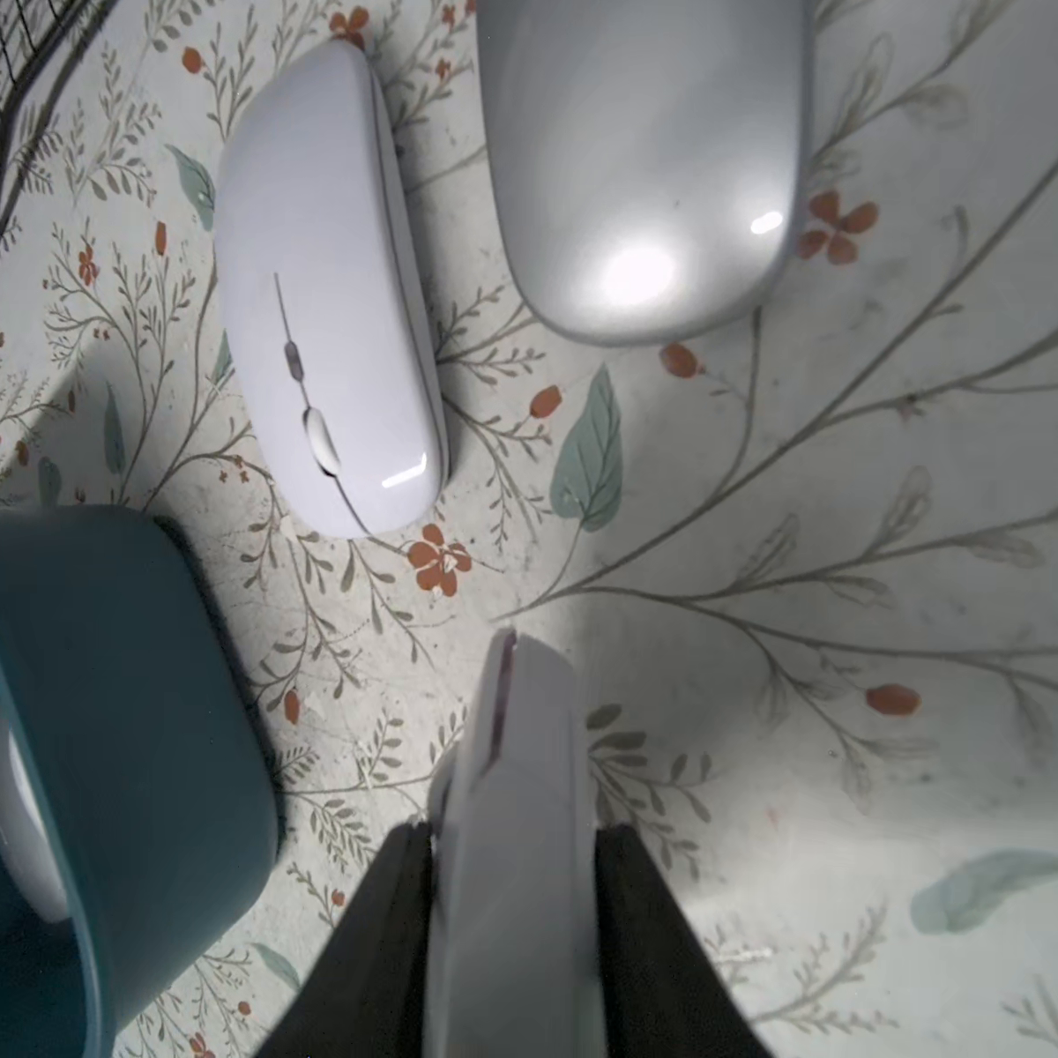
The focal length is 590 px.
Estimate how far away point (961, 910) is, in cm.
10.9
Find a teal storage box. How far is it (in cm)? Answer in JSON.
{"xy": [54, 604], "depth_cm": 15.9}
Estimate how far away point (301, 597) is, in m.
0.188
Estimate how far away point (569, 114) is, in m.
0.103
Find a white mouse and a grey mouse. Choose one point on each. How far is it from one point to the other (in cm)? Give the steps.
White mouse: pixel (324, 310), depth ≈ 13.5 cm
Grey mouse: pixel (647, 100), depth ≈ 9.6 cm
Offset across the image ≈ 6.8 cm
Depth offset = 13.5 - 9.6 = 3.9 cm
Straight-line distance = sqrt(offset across the image^2 + depth offset^2) = sqrt(6.8^2 + 3.9^2) = 7.8 cm
